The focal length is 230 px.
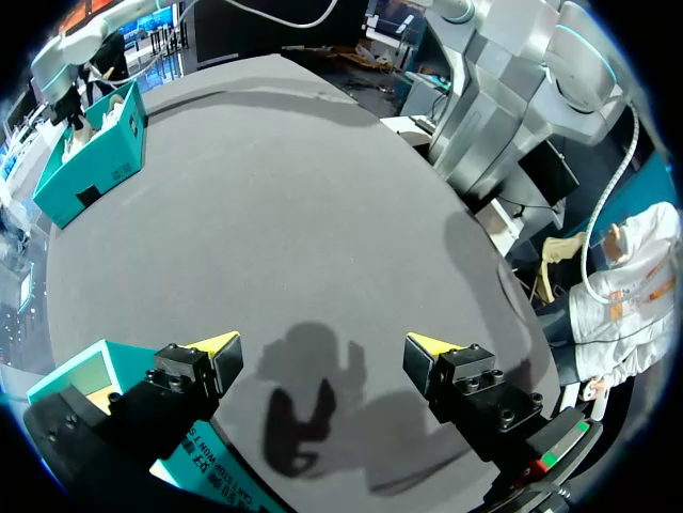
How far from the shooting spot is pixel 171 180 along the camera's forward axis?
13.43 inches

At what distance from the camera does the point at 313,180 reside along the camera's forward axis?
392 millimetres

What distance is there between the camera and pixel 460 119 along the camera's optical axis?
0.581 meters

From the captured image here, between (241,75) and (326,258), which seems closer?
(326,258)

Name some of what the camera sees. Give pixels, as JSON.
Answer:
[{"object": "shoebox", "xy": [95, 160]}]

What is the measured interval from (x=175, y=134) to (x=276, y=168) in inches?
12.58

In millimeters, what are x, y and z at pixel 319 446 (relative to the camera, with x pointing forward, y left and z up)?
(215, 19, -246)

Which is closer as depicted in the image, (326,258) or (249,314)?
(249,314)

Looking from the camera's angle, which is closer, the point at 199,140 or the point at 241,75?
the point at 199,140

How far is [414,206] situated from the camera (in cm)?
40.9

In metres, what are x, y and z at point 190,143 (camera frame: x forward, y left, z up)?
(0.389, 0.326, 0.254)

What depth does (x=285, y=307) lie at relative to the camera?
11.43 inches

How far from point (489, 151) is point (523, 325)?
0.557m

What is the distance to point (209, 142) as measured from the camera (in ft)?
1.304

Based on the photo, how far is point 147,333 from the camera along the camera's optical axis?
0.229 meters

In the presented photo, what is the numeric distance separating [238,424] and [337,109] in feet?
2.296

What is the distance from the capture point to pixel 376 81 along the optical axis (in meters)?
2.340

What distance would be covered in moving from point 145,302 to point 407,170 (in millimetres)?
552
